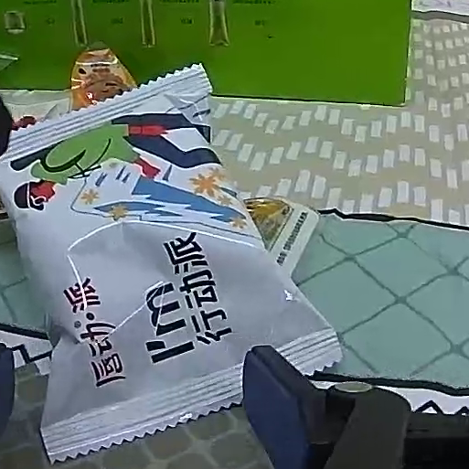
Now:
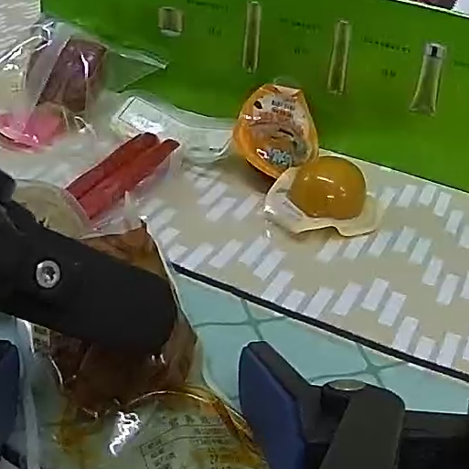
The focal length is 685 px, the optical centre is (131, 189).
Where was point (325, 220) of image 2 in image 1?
hidden
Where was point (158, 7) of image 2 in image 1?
[3, 13]
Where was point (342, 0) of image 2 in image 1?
out of view
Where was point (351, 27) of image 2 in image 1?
out of view
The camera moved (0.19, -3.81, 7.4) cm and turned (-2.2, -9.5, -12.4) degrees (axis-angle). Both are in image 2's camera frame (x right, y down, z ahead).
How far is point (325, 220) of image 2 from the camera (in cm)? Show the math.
Same point in image 1: hidden, so can't triangulate
Depth ≈ 22.3 cm
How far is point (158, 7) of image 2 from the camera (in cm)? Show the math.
Same point in image 1: (3, 13)
Lens distortion: too large to triangulate
Depth ≈ 29.0 cm
